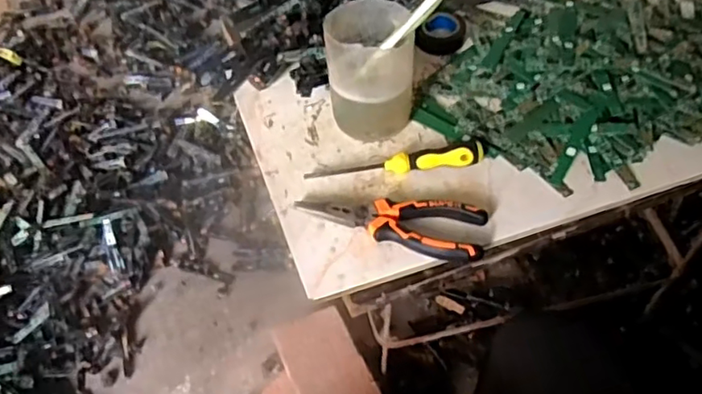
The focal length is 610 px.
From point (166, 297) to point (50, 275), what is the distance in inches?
7.37

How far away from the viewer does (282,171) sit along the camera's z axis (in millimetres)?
548

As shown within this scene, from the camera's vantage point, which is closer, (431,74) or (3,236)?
(431,74)

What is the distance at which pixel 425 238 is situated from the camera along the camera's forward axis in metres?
0.483

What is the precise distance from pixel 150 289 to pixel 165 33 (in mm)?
593

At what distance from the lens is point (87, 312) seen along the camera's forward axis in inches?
36.68

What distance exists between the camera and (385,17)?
53.5 centimetres

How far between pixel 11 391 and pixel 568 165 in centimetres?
76.7

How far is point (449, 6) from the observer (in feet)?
2.292

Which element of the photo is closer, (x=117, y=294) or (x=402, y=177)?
(x=402, y=177)

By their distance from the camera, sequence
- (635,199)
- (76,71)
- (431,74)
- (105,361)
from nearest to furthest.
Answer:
1. (635,199)
2. (431,74)
3. (105,361)
4. (76,71)

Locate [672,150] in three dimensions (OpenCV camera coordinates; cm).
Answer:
(28.3, -3.9, 54.9)

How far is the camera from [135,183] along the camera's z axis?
105.3 centimetres

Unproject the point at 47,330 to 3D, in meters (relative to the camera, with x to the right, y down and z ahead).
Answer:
(-0.455, 0.202, 0.894)

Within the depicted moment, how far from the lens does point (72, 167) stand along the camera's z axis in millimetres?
1078

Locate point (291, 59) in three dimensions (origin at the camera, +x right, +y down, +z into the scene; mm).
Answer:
(-60, -133, 613)

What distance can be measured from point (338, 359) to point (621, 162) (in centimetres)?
43.4

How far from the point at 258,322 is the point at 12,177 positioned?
509 mm

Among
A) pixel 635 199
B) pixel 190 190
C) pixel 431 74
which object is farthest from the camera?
pixel 190 190

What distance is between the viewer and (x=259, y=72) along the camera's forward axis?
24.21 inches

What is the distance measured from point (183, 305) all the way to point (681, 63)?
0.735m

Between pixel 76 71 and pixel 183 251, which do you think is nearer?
pixel 183 251

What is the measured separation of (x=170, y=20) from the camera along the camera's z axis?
1318 millimetres
